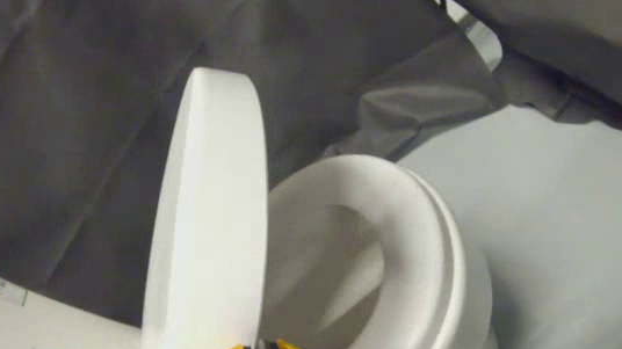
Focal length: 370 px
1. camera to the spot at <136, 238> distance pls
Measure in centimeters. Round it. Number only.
89
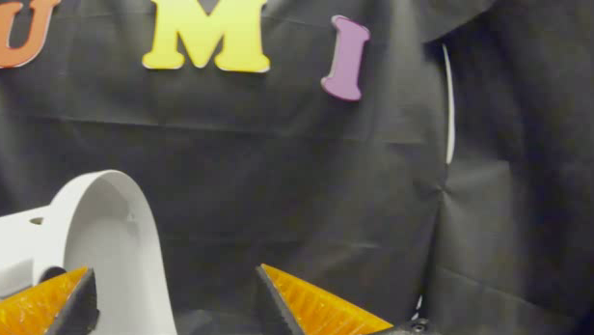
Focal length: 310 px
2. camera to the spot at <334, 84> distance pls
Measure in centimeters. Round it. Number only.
90
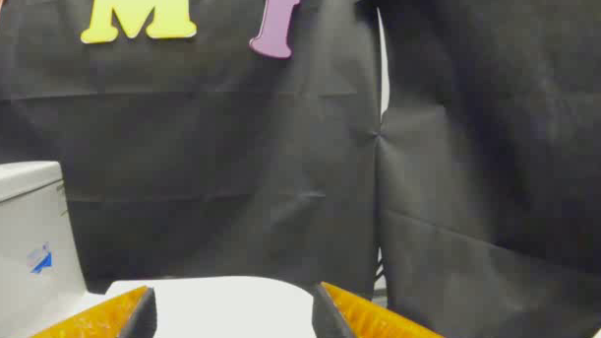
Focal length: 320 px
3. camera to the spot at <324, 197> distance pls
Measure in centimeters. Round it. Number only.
109
